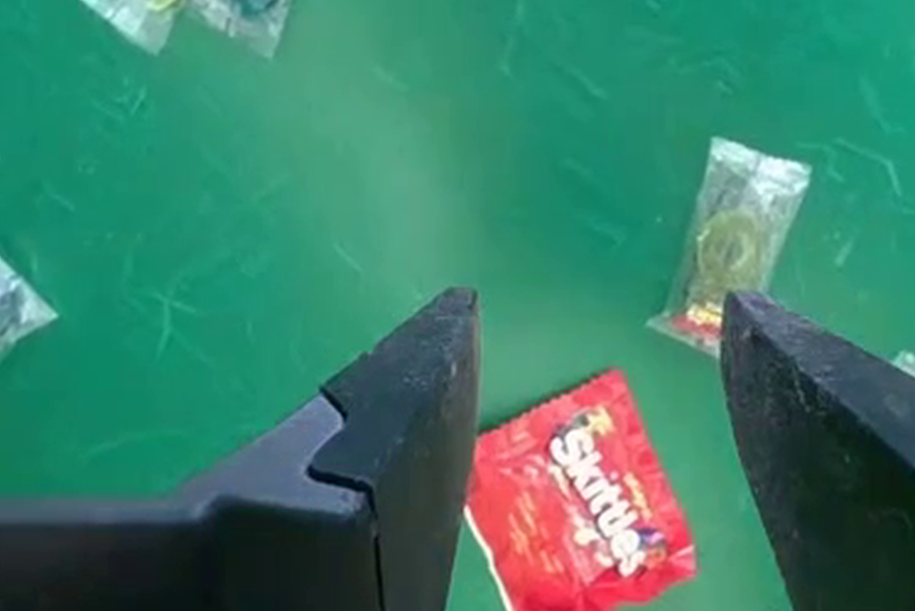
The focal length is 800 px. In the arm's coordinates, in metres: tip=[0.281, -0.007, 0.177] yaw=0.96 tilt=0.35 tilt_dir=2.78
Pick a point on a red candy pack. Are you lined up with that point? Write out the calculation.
Red candy pack: at (575, 509)
Spot straight below the gripper: (620, 241)
Error right in the picture ≈ -0.015 m
Error up in the picture ≈ -0.097 m
Picture right, in the arm's axes = (cos(yaw), sin(yaw)) = (cos(0.96), sin(0.96)) = (0.574, 0.819)
Picture up, in the arm's axes = (-sin(yaw), cos(yaw)) = (-0.819, 0.574)
Move = error right × picture right + error up × picture up = -0.015 × (0.574, 0.819) + (-0.097) × (-0.819, 0.574) = (0.071, -0.068) m
Goal = tip + move = (0.281, -0.007) + (0.071, -0.068) = (0.352, -0.075) m
Distance to move = √(0.071² + (-0.068)²) = 0.098 m
Lined up (within 0.02 m)? 0.098 ≥ 0.02, so no
